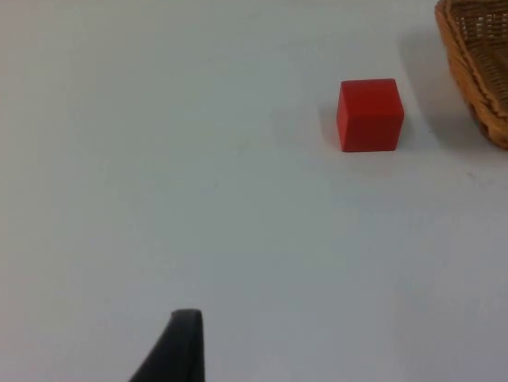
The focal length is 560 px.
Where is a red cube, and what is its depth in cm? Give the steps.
Position in the image: (370, 113)
Endpoints: (370, 79), (370, 151)
Size in the image = 151 - 79 = 72 px
Actual size ~ 6.6 cm
Depth = focal length * actual size / size in the image = 560 * 6.6 / 72 = 51.3 cm
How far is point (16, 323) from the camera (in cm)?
44.0
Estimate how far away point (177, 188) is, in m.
0.522
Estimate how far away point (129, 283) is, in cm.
45.7
